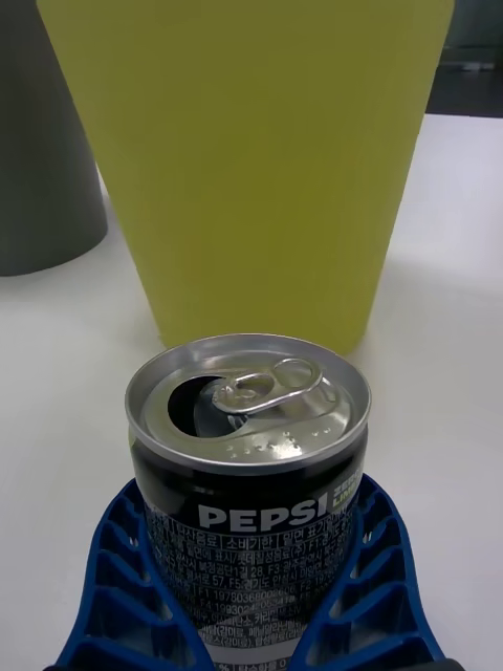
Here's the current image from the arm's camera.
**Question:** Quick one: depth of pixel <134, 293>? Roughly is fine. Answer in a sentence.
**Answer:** I'd say 0.35 m.

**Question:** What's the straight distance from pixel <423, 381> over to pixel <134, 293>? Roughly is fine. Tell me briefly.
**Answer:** 0.24 m or so.

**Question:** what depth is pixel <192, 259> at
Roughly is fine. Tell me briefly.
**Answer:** Maybe 0.20 m.

